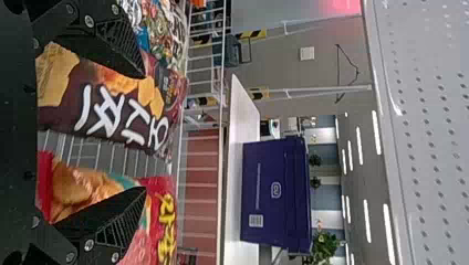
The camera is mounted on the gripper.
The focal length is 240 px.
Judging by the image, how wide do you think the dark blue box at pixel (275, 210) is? Roughly 32.5 cm
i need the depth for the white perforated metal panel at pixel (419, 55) Roughly 35.2 cm
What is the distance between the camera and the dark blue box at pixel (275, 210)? Roughly 113.3 cm
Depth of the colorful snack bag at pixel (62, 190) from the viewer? Roughly 19.9 cm
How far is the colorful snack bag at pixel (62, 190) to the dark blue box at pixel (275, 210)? Roughly 104.1 cm
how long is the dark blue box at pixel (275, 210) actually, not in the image Roughly 49.4 cm
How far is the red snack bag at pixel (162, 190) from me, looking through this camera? Roughly 32.6 cm
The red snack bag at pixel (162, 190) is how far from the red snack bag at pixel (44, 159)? Roughly 15.3 cm
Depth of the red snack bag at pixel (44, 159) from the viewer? Roughly 19.5 cm
